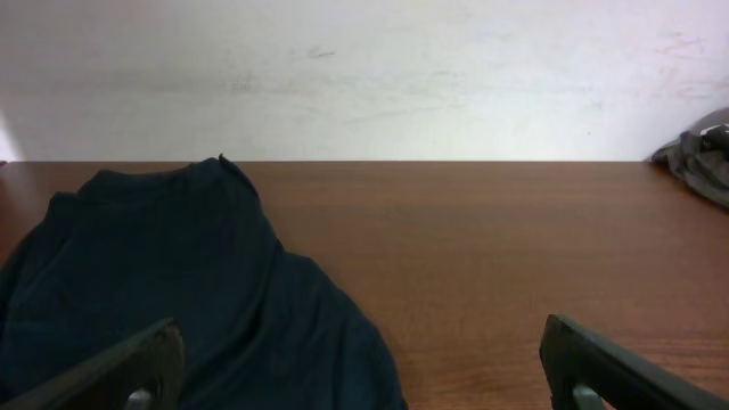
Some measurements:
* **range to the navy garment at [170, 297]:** 31.3 centimetres
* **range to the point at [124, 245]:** 37.5 centimetres
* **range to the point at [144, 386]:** 8.0 centimetres
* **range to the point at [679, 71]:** 57.9 centimetres
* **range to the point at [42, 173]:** 56.8 centimetres
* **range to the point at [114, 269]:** 34.4 centimetres
